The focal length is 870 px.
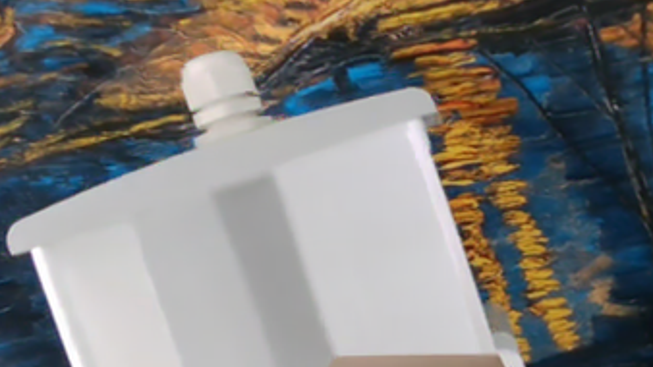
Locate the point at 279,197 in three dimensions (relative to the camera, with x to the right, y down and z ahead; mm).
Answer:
(-22, 7, 409)

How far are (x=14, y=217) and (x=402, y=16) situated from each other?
257 mm

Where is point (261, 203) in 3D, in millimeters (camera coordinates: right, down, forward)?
(-30, 10, 411)

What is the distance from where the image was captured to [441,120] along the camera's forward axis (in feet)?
1.655

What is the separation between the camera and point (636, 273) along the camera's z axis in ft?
1.601

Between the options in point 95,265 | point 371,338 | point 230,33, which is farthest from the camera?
point 230,33

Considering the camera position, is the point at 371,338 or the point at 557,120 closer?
the point at 371,338

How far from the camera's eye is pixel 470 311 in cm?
33.3

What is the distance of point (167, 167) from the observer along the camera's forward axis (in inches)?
13.19

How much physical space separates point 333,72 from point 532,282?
16.9 cm

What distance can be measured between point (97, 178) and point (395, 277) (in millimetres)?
213

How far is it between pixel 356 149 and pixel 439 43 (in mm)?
135

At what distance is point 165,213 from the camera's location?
1.373 feet

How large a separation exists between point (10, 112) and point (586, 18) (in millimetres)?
337

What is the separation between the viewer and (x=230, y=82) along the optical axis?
13.81 inches

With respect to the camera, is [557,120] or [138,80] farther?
[138,80]

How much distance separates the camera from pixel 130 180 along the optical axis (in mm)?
337

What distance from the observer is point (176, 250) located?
41.9 centimetres

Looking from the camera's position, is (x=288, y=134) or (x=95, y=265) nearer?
(x=288, y=134)

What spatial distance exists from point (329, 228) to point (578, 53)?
0.192 meters

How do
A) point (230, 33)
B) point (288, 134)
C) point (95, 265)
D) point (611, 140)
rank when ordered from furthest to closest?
1. point (230, 33)
2. point (611, 140)
3. point (95, 265)
4. point (288, 134)

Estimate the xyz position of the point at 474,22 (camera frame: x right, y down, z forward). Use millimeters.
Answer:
(84, -92, 498)

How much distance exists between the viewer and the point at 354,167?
0.396 meters
